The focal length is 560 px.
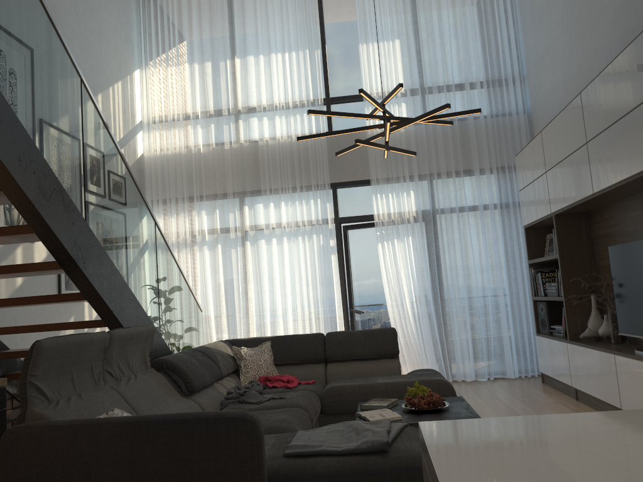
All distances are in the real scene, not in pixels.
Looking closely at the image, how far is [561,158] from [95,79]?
4757mm

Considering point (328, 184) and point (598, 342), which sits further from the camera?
point (328, 184)

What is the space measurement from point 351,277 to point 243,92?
2.69 meters

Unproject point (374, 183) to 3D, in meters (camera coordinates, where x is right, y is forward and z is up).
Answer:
(0.63, 6.63, 0.68)

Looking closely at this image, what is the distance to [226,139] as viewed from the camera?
6.87 metres

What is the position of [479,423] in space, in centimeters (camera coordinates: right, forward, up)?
(25, 88, -29)

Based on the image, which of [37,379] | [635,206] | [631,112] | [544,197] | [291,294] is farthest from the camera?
[291,294]

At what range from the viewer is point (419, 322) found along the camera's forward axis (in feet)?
21.0

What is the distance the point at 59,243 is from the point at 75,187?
41 cm

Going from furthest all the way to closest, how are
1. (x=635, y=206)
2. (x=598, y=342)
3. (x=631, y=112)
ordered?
(x=598, y=342)
(x=635, y=206)
(x=631, y=112)

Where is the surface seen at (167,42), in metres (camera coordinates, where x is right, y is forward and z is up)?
(-1.96, 7.11, 2.54)

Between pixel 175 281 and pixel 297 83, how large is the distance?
334cm

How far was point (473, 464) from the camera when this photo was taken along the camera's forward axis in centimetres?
68

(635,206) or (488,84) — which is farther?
(488,84)

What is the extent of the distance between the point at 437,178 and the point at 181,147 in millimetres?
3165

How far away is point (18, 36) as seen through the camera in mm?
2725

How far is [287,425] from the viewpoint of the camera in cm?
299

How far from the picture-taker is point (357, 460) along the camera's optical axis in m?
2.24

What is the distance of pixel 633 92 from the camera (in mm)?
3422

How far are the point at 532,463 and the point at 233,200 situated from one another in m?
6.45

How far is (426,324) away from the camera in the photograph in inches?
251

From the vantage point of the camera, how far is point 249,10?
7.06m

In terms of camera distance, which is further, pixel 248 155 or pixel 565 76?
pixel 248 155
